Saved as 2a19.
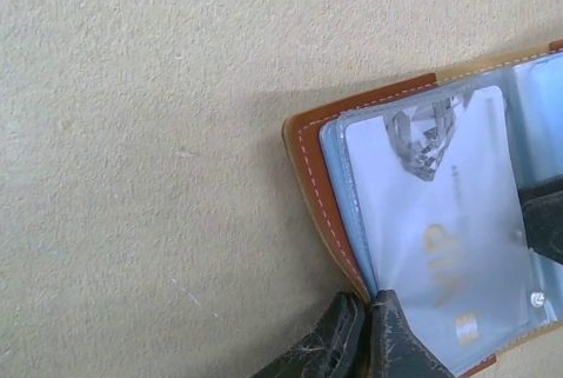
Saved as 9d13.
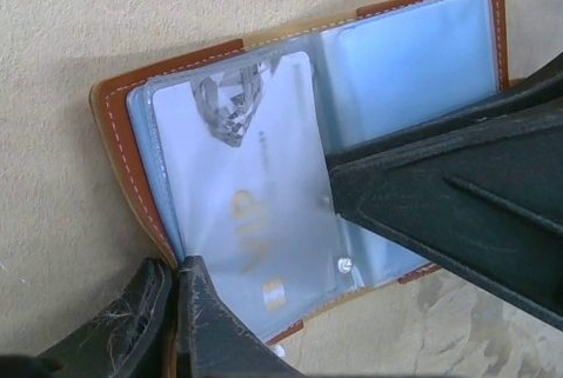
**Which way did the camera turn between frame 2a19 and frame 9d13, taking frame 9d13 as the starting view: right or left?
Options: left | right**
left

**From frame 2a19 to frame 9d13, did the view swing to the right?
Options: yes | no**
yes

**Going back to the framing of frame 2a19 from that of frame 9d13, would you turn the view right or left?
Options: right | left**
left

